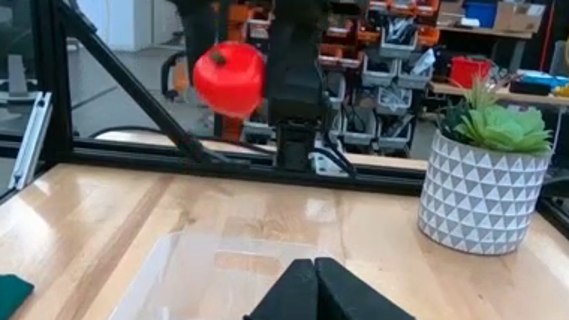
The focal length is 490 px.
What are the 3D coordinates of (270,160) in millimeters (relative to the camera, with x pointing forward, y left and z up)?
(780, 24, -2)

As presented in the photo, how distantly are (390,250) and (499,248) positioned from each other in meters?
0.131

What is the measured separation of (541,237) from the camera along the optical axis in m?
0.646

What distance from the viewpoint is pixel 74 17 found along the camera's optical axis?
66.7cm

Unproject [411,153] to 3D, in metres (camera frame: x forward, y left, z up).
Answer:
(2.663, -0.679, 0.032)

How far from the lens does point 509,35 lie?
3.671 metres

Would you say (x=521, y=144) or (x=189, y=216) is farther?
(x=189, y=216)

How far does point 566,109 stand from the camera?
2.661 metres

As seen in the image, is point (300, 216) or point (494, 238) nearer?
point (494, 238)

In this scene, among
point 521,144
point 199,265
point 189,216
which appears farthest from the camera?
point 189,216

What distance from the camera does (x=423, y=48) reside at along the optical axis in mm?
2270

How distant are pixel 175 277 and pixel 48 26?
420mm

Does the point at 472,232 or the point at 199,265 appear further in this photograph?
the point at 472,232

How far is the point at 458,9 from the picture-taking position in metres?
3.574

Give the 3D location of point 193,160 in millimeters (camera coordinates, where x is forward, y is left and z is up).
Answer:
(739, 139, -2)

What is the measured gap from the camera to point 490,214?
1.841ft

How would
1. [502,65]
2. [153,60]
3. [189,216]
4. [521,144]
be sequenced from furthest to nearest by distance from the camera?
[153,60] → [502,65] → [189,216] → [521,144]

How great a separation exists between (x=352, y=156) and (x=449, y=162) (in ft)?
1.002

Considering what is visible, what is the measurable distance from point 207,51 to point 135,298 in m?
0.228

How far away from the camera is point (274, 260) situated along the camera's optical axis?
1.698 ft

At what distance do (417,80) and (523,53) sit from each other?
2.016m

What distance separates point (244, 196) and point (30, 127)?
12.45 inches

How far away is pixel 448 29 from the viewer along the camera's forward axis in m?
3.625
